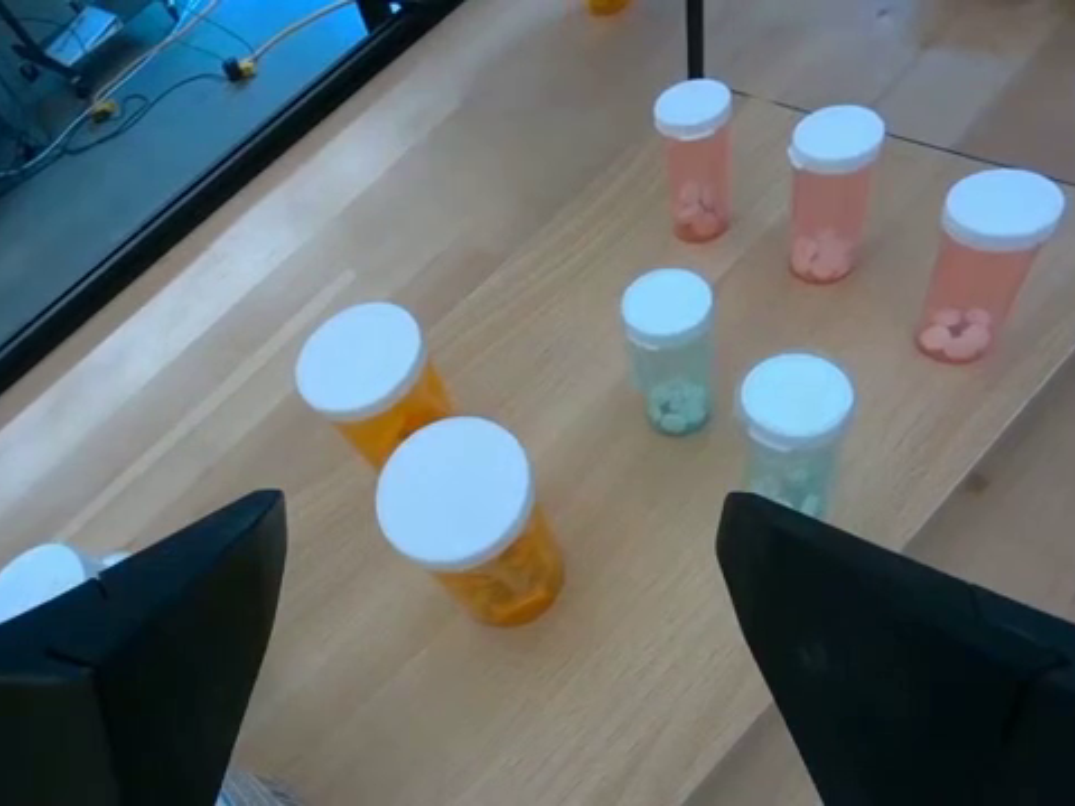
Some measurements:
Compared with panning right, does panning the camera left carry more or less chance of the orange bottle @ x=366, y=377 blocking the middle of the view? More
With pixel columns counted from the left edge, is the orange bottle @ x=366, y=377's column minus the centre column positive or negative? Negative
